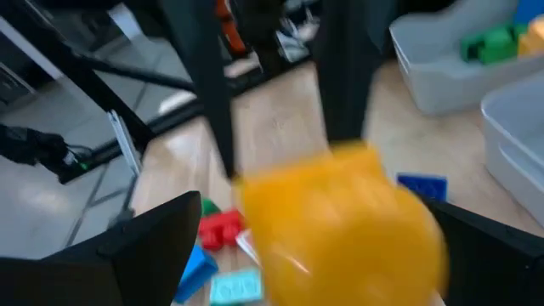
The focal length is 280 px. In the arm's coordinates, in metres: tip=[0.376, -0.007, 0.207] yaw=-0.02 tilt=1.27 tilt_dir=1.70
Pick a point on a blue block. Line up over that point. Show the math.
Blue block: at (427, 185)
Spot straight below the gripper: (299, 201)
Gap right in the image ≈ 0.081 m
Gap up in the image ≈ 0.123 m
Image right, in the arm's axes = (cos(yaw), sin(yaw)) = (cos(-0.02), sin(-0.02)) = (1.000, -0.020)
Image up, in the arm's axes = (-sin(yaw), cos(yaw)) = (0.020, 1.000)
Move = gap right × image right + gap up × image up = 0.081 × (1.000, -0.020) + 0.123 × (0.020, 1.000) = (0.083, 0.121) m
Goal = tip + move = (0.376, -0.007) + (0.083, 0.121) = (0.459, 0.114) m
Length of the move = √(0.083² + 0.121²) = 0.147 m
Lined up to begin with (within 0.02 m)? 0.147 ≥ 0.02, so no
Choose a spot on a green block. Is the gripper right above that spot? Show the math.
Green block: at (210, 209)
Spot straight below the gripper: (299, 201)
Gap right in the image ≈ -0.187 m
Gap up in the image ≈ 0.174 m (measured in the arm's xy plane; from this camera angle, the point appears below the landing spot)
Image right, in the arm's axes = (cos(yaw), sin(yaw)) = (cos(-0.02), sin(-0.02)) = (1.000, -0.020)
Image up, in the arm's axes = (-sin(yaw), cos(yaw)) = (0.020, 1.000)
Move = gap right × image right + gap up × image up = -0.187 × (1.000, -0.020) + 0.174 × (0.020, 1.000) = (-0.184, 0.178) m
Goal = tip + move = (0.376, -0.007) + (-0.184, 0.178) = (0.192, 0.171) m
Length of the move = √((-0.184)² + 0.178²) = 0.256 m
Lined up (within 0.02 m)? 0.256 ≥ 0.02, so no
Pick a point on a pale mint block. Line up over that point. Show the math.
Pale mint block: at (236, 287)
Spot straight below the gripper: (299, 201)
Gap right in the image ≈ -0.144 m
Gap up in the image ≈ 0.067 m (measured in the arm's xy plane; from this camera angle, the point appears below the landing spot)
Image right, in the arm's axes = (cos(yaw), sin(yaw)) = (cos(-0.02), sin(-0.02)) = (1.000, -0.020)
Image up, in the arm's axes = (-sin(yaw), cos(yaw)) = (0.020, 1.000)
Move = gap right × image right + gap up × image up = -0.144 × (1.000, -0.020) + 0.067 × (0.020, 1.000) = (-0.143, 0.070) m
Goal = tip + move = (0.376, -0.007) + (-0.143, 0.070) = (0.233, 0.063) m
Length of the move = √((-0.143)² + 0.070²) = 0.159 m
Lined up to begin with (within 0.02 m)? 0.159 ≥ 0.02, so no
